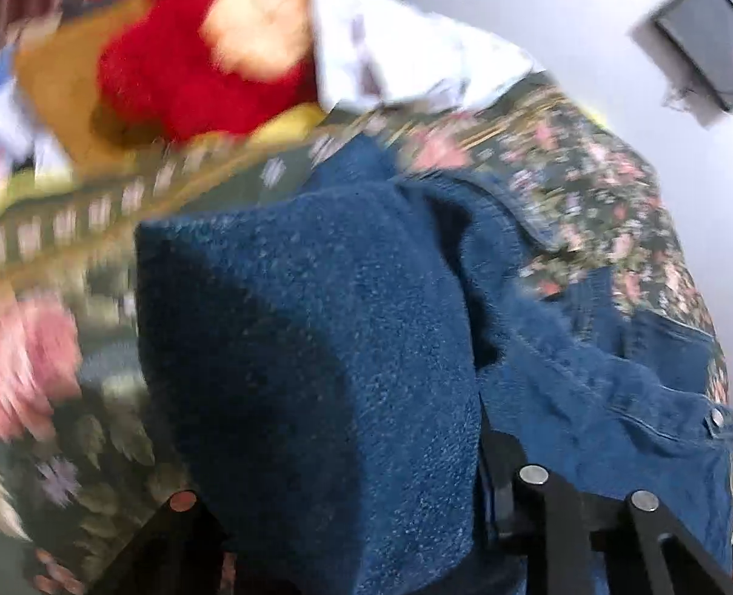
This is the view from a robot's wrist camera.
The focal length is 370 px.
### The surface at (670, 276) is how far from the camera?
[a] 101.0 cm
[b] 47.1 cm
b

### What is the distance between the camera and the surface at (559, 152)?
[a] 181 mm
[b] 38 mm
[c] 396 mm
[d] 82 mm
c

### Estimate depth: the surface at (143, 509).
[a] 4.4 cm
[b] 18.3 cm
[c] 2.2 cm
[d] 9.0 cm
d

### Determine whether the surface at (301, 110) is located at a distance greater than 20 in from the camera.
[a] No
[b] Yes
a

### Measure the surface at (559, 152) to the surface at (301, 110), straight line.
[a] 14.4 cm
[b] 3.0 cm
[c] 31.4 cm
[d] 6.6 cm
c

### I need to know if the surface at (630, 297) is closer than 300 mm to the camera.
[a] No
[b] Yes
a

